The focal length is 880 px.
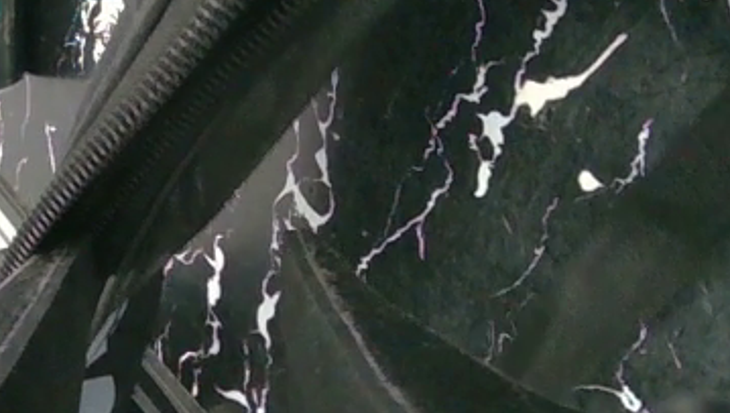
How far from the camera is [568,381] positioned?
0.857 ft

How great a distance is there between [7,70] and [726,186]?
346mm

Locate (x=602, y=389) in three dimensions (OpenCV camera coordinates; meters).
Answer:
(0.061, 0.048, 0.254)

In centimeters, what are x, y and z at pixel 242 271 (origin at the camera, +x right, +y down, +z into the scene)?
(-5.0, 2.6, 35.9)

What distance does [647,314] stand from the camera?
24.0 centimetres

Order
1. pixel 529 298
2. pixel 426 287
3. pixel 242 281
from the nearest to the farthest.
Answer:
pixel 529 298 < pixel 426 287 < pixel 242 281

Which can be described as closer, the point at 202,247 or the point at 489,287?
the point at 489,287

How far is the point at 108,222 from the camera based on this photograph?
129mm

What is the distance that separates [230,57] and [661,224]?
6.05 inches

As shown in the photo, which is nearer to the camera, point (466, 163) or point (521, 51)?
point (521, 51)

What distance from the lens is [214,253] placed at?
370mm

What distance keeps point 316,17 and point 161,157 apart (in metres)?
0.030

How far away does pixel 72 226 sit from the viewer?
0.127m

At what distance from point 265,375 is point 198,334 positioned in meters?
0.046

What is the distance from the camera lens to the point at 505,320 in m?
0.271

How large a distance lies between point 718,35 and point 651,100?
22 mm

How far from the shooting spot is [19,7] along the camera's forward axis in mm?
424

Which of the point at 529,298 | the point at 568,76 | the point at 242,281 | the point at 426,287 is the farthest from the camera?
the point at 242,281

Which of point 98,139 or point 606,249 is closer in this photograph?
point 98,139

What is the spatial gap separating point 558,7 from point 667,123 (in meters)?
0.040

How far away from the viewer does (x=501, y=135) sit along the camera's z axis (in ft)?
0.843

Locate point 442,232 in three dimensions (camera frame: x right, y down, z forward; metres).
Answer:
(0.022, 0.008, 0.280)

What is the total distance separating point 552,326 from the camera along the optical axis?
26.0 centimetres
